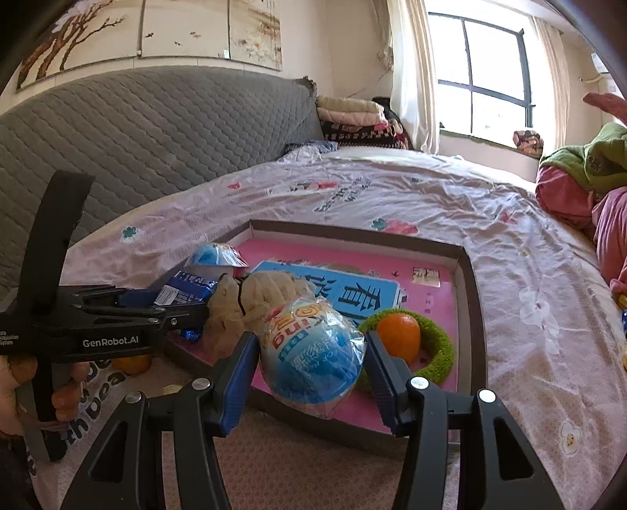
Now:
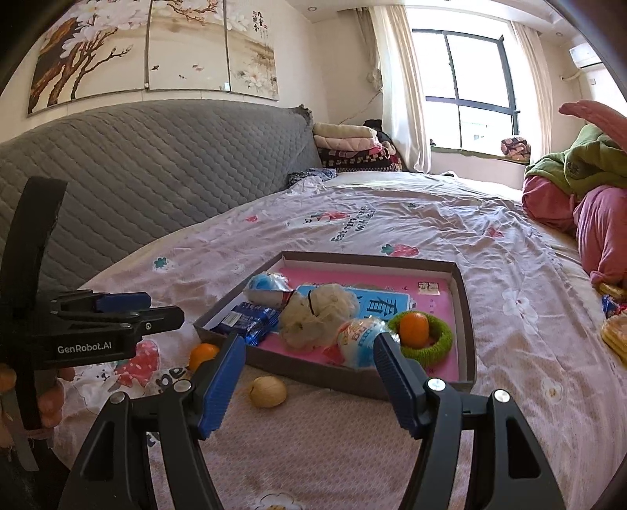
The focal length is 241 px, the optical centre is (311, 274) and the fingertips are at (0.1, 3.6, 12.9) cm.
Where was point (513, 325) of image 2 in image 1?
[533, 340]
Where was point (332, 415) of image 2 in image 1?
[258, 455]
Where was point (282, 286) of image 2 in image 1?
[232, 261]
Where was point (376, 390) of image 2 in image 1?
[317, 425]
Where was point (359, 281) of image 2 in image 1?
[336, 261]
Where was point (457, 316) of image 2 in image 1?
[462, 319]
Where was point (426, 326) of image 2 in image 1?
[416, 335]
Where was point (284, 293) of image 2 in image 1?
[234, 268]
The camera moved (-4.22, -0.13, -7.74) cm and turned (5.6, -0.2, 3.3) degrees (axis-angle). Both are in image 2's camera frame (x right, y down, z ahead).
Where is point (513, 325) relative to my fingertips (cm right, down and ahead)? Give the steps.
Match in image 1: (533, 340)
Lens distortion: too large to triangulate
Depth: about 21.3 cm
Right of the camera: about 24.8 cm
Down from the camera: about 6.3 cm
From the fingertips = (right, down, depth) - fingertips = (24.8, 6.3, 21.3) - (0.1, 3.6, 12.9) = (24.7, 2.7, 8.4) cm
Would the fingertips close on that exact spot? no
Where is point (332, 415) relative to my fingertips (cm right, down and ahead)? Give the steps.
Match in image 1: (258, 455)
Lens distortion: too large to triangulate
Depth: about 17.7 cm
Right of the camera: about 1.8 cm
Down from the camera: about 11.8 cm
From the fingertips = (right, down, depth) - fingertips = (1.8, 11.8, 17.7) - (0.1, 3.6, 12.9) = (1.7, 8.2, 4.8) cm
Would the fingertips close on that exact spot? no
